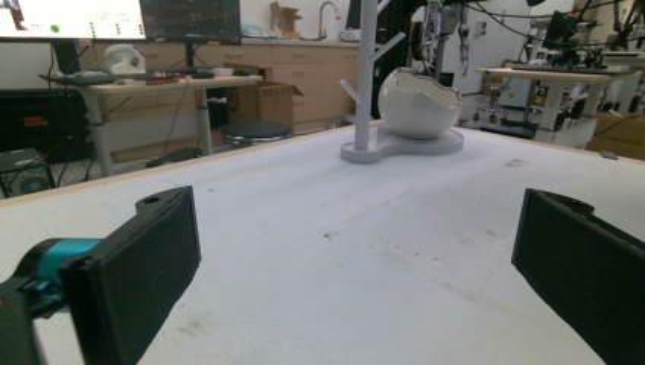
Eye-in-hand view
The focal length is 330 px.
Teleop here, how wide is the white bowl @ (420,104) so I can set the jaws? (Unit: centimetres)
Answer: 12.5
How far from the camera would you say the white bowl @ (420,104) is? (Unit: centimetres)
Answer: 49.9
